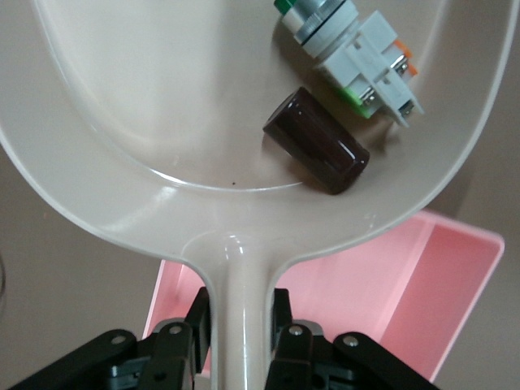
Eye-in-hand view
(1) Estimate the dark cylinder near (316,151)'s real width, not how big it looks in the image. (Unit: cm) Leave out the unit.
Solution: 3.0
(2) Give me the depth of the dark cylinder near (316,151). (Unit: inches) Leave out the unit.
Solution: 6.7
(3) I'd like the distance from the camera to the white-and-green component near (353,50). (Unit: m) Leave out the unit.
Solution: 0.156
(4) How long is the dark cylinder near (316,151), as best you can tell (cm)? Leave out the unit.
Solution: 5.7
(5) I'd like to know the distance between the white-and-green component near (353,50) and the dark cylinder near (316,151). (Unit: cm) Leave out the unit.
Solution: 5.3
